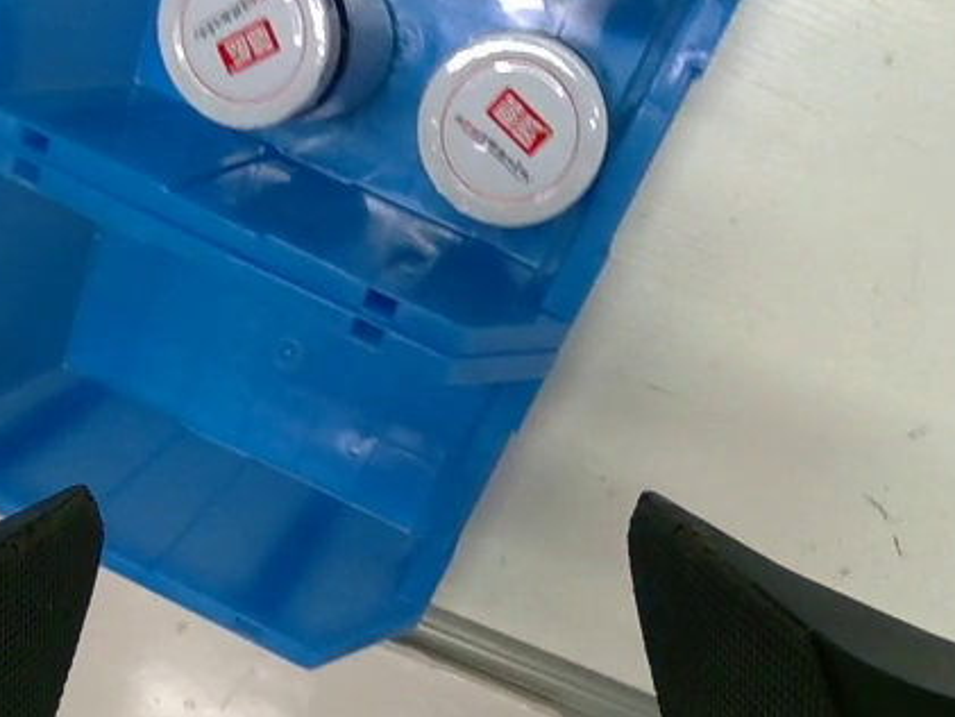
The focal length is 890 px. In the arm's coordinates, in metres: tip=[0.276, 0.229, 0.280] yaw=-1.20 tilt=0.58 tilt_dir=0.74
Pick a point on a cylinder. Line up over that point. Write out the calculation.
Cylinder: at (275, 35)
Where the gripper would land: (528, 244)
Error right in the picture: about -0.077 m
Error up in the picture: about 0.081 m
Picture right, in the arm's axes = (cos(yaw), sin(yaw)) = (cos(-1.20), sin(-1.20)) = (0.362, -0.932)
Picture up, in the arm's axes = (-sin(yaw), cos(yaw)) = (0.932, 0.362)
Move = error right * picture right + error up * picture up = -0.077 * (0.362, -0.932) + 0.081 * (0.932, 0.362) = (0.048, 0.101) m
Goal = tip + move = (0.276, 0.229) + (0.048, 0.101) = (0.324, 0.330) m
Length of the move = sqrt(0.048^2 + 0.101^2) = 0.112 m
Lined up before the move (within 0.02 m)? 0.112 >= 0.02, so no
